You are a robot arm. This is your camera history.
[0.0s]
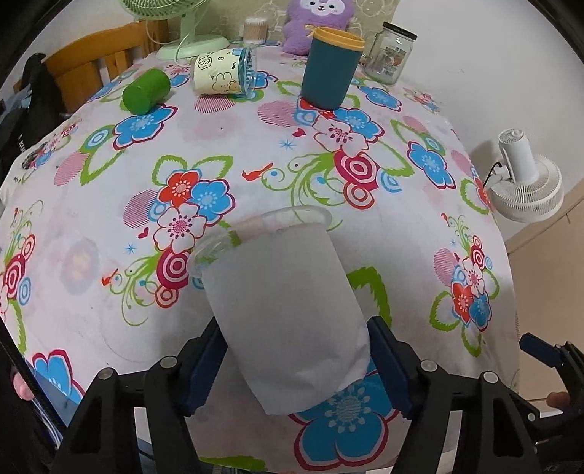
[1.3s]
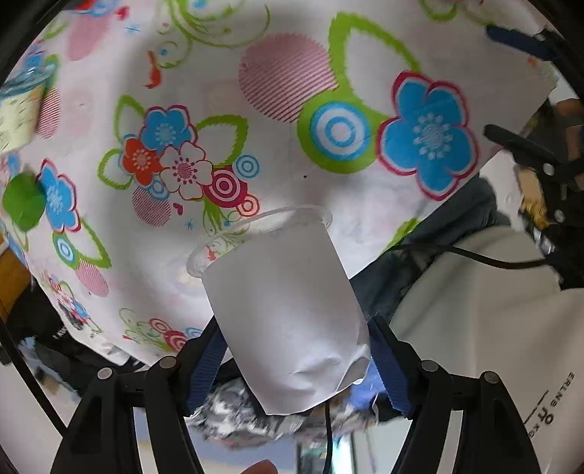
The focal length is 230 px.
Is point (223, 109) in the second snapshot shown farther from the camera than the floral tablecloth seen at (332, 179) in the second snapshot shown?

Nope

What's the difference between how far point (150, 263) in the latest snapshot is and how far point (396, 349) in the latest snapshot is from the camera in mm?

110 millimeters

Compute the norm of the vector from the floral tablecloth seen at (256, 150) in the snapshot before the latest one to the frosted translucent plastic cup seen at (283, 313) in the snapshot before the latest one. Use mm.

172 millimeters

